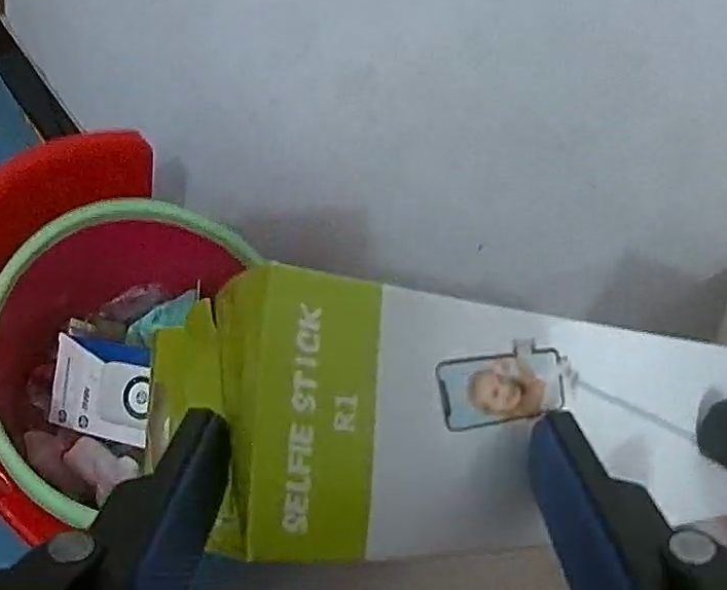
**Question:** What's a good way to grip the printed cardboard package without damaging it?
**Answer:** Gently, by its long sides, without crushing it.

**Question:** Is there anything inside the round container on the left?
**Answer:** Yes, various discarded-looking items.

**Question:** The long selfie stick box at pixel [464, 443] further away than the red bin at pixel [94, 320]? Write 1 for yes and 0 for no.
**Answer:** 0

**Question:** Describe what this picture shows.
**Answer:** A gripper with two dark fingers is at a green and white selfie stick box, beside a red bin with a light green rim that holds assorted items, against a pale surface.

